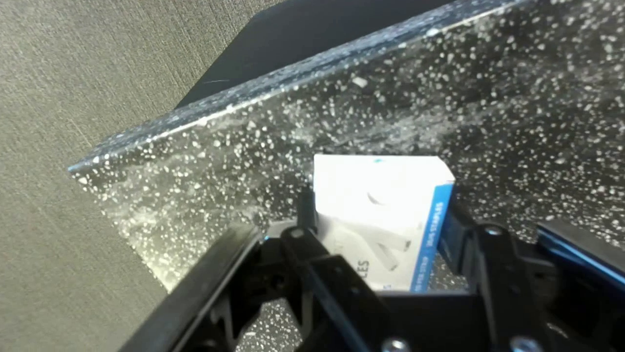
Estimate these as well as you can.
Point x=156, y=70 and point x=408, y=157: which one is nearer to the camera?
Point x=408, y=157.
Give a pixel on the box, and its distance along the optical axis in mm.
x=381, y=187, 152 mm
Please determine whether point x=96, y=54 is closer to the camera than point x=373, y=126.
No.
